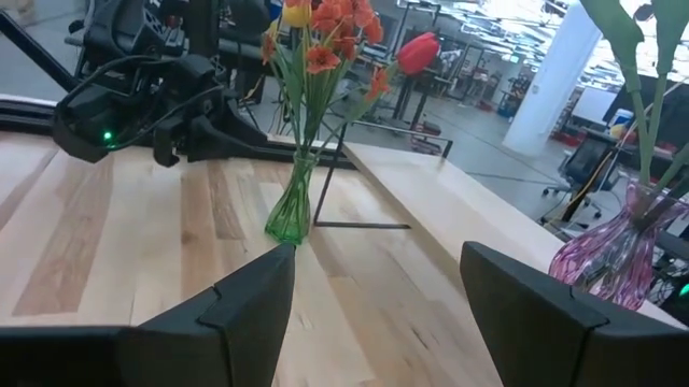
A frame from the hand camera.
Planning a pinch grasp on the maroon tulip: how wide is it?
roughly 3.4cm
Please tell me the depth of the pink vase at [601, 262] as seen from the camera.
roughly 24.7cm
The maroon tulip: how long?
roughly 4.9cm
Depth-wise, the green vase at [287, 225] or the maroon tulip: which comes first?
the maroon tulip
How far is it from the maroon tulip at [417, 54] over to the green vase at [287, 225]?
roughly 28.4cm
